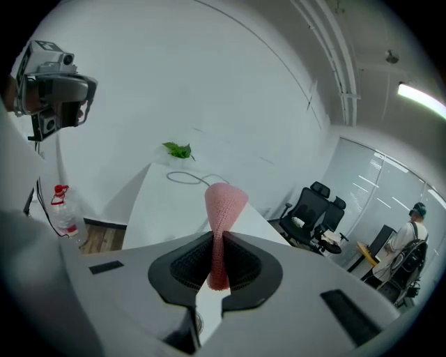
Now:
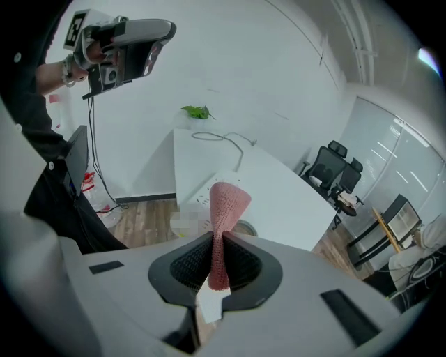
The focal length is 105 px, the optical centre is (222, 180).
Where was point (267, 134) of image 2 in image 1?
[249, 177]
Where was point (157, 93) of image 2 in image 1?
[141, 123]
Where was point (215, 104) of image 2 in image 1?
[198, 145]
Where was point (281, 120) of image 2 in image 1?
[264, 164]
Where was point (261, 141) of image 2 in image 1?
[242, 183]
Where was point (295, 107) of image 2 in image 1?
[278, 152]
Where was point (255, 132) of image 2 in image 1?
[237, 175]
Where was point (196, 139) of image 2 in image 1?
[170, 181]
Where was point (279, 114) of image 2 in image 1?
[263, 158]
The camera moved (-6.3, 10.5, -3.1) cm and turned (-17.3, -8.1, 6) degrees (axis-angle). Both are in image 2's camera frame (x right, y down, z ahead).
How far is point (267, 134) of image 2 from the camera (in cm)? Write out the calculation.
Match in image 1: (249, 177)
Lens distortion: too large to triangulate
Depth by eye ≈ 105.9 cm
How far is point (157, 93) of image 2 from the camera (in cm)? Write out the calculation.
Match in image 1: (141, 123)
Lens distortion: too large to triangulate
Depth by eye ≈ 50.3 cm
